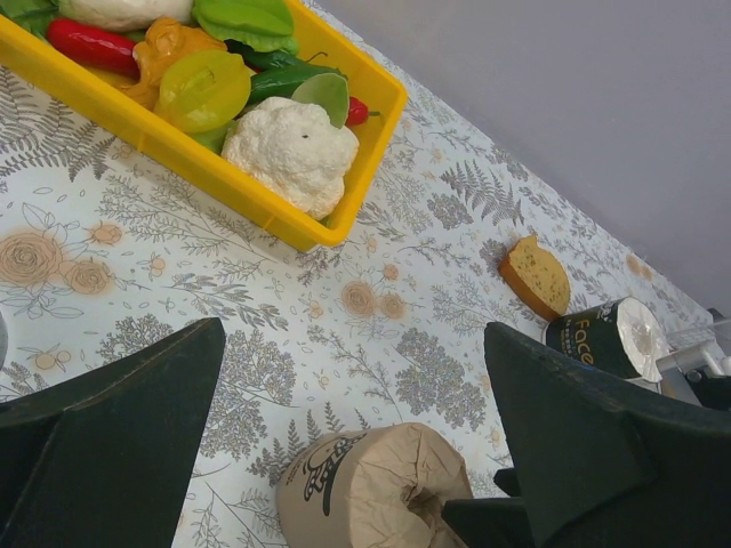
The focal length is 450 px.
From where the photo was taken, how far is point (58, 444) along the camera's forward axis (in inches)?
2.72

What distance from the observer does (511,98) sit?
0.645m

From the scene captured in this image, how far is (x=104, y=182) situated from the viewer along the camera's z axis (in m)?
0.369

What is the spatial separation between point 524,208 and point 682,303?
0.416m

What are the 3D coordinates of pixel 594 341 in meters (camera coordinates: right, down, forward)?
(0.274, 0.073, 0.512)

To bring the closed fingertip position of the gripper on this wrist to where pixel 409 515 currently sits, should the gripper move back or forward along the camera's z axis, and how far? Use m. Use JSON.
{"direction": "forward", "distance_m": 0.129}

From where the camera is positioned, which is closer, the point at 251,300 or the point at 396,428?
the point at 396,428

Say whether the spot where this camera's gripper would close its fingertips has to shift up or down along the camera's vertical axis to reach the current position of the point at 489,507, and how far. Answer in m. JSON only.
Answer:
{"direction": "down", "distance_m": 0.114}

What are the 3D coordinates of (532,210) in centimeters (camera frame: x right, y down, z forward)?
(26.6, -10.2, 67.4)

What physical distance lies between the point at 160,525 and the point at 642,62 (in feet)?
2.289

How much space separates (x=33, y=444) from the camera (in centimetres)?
6.4

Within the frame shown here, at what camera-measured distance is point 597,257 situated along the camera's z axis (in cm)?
72.3

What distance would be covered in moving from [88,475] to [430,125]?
2.013 ft

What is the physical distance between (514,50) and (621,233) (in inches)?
15.34

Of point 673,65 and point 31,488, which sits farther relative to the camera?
point 673,65

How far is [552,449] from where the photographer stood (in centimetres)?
10.0

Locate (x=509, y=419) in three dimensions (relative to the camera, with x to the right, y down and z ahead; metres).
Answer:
(0.044, 0.040, 0.128)

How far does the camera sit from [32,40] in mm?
318

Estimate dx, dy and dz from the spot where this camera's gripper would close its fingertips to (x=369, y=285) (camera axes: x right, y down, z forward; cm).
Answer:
(1.5, -1.0, 32.0)

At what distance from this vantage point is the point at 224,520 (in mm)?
327

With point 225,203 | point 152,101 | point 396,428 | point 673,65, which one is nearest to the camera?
point 396,428

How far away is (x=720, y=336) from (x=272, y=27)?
957 millimetres

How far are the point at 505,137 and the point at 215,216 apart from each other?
0.485 meters

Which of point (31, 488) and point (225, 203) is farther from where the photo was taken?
point (225, 203)

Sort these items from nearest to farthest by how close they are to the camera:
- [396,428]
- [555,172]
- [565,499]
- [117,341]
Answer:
[565,499] < [396,428] < [117,341] < [555,172]

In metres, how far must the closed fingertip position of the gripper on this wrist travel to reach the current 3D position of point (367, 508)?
0.172

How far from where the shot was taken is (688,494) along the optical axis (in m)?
0.060
